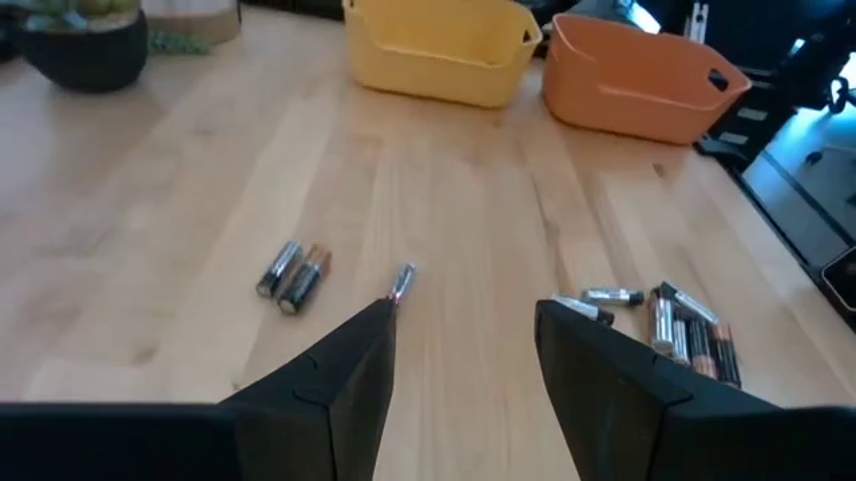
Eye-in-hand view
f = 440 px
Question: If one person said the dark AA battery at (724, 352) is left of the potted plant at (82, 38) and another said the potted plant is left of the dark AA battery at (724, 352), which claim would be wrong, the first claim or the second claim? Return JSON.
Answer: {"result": "the first claim"}

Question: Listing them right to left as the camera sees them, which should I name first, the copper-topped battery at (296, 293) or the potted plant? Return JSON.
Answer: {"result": "the copper-topped battery"}

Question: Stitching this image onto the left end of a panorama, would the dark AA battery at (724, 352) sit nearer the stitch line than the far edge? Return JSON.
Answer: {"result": "yes"}

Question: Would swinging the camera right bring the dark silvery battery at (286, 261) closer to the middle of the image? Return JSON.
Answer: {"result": "no"}

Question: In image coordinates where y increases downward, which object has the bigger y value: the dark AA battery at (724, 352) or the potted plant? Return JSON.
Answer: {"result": "the dark AA battery"}

